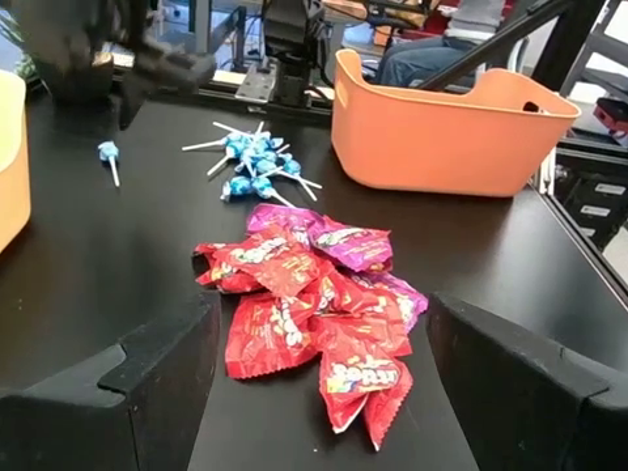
Question: What's the distance to pixel [421, 261] from the camera position in m? Just the number.
Answer: 0.425

Question: What distance is pixel [52, 209] from the camera at in m? Just the number.
Answer: 0.384

Question: Does pixel [344, 238] lie beyond 0.7 meters of the camera? Answer yes or no.
Answer: No.

Question: depth of pixel [472, 62]
Use m. Just the number.
Answer: 0.613

